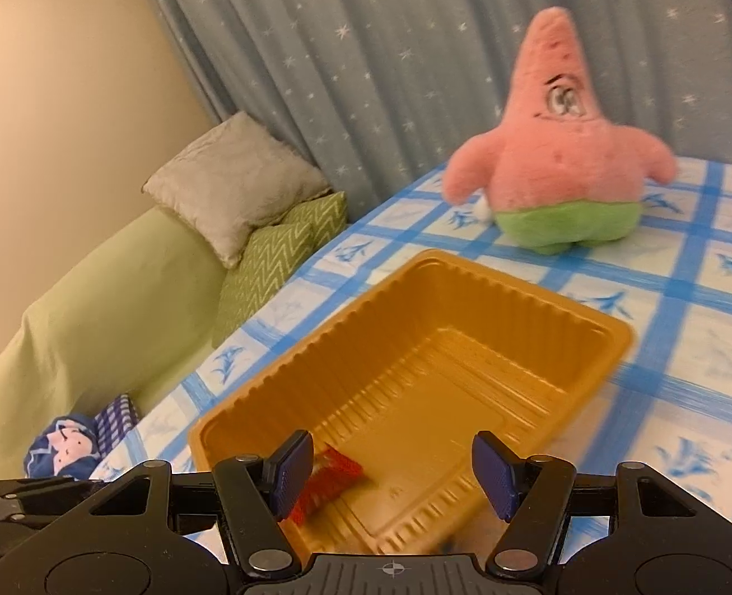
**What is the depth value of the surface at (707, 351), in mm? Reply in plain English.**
In this image, the depth of the surface at (707, 351) is roughly 234 mm.

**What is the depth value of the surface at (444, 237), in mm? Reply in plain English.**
In this image, the depth of the surface at (444, 237) is roughly 521 mm.

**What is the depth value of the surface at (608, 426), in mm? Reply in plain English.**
In this image, the depth of the surface at (608, 426) is roughly 236 mm.

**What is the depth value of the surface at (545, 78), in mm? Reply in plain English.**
In this image, the depth of the surface at (545, 78) is roughly 333 mm.

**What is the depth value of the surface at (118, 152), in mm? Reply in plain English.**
In this image, the depth of the surface at (118, 152) is roughly 1255 mm.

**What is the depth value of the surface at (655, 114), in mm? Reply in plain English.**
In this image, the depth of the surface at (655, 114) is roughly 500 mm.

